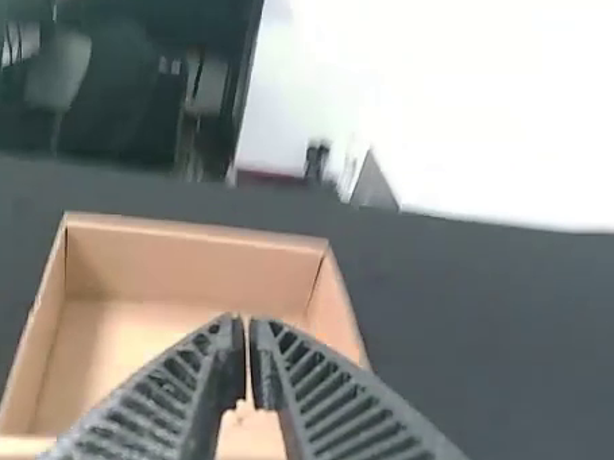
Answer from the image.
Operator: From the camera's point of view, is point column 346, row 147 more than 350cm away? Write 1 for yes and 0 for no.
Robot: 0
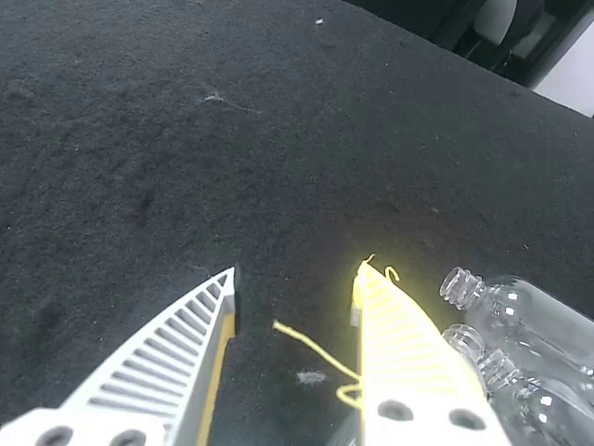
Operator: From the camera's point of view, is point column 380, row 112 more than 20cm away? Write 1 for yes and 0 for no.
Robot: 1
